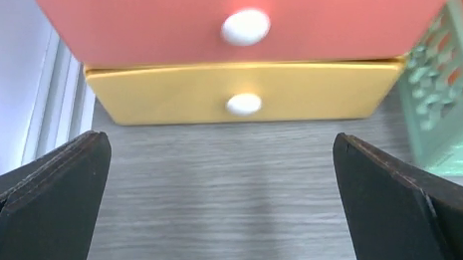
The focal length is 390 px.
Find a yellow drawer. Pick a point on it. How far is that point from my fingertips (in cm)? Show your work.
Where the fingertips would meet: pixel (221, 143), depth ≈ 14.9 cm
Yellow drawer: pixel (254, 91), depth ≈ 24.0 cm
Ahead = object depth − fingertip depth = 24.0 − 14.9 = 9.1 cm
Right of the fingertips ≈ 1.8 cm
Down from the fingertips ≈ -2.1 cm
Total distance = √(ahead² + right² + down²) = √(9.1² + 1.8² + (-2.1)²) = 9.5 cm
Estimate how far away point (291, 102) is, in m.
0.256
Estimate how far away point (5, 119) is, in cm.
30.2
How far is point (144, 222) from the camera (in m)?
0.253
